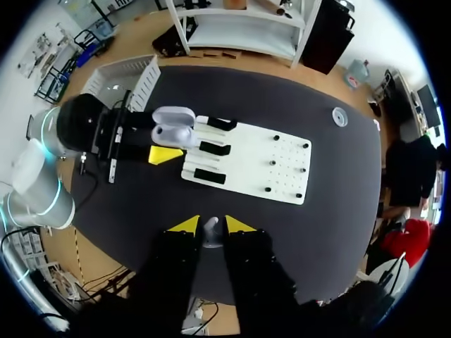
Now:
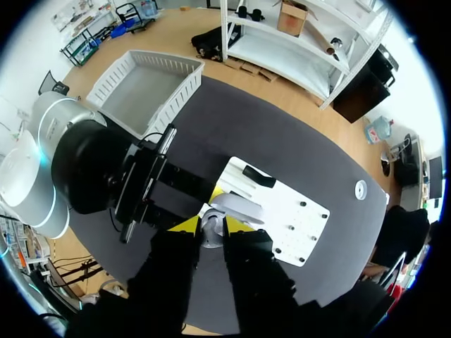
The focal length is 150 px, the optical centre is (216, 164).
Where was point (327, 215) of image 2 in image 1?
[308, 145]
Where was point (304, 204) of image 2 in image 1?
[278, 138]
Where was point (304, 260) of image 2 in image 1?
[302, 195]
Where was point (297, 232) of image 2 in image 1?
[281, 166]
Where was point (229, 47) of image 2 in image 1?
[188, 39]
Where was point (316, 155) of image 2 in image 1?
[277, 95]
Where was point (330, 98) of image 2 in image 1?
[297, 55]
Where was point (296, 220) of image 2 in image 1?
[275, 155]
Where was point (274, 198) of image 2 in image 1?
[243, 138]
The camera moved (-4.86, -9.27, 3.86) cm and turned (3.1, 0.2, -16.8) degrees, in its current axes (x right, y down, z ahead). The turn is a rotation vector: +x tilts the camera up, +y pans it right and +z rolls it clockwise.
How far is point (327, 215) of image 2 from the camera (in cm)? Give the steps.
Match in image 1: (308, 145)
Lens distortion: too large to triangulate
Estimated depth ≈ 27.9 cm
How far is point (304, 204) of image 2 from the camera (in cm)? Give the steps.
Match in image 1: (278, 138)
Lens distortion: too large to triangulate
Estimated depth ≈ 29.0 cm
